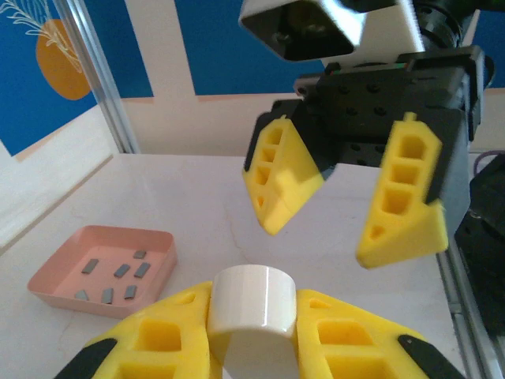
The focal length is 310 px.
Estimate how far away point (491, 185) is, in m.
0.335
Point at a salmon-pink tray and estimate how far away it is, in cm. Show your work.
Pixel: (57, 282)
Edges: (44, 264), (168, 277)
Apparent size = sqrt((168 - 44)^2 + (277 - 264)^2) = 125 px
Physical size: about 18.6 cm
Depth = focal length * physical size / apparent size = 310 * 18.6 / 125 = 46.1 cm
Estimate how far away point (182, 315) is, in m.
0.073
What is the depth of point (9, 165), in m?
0.566
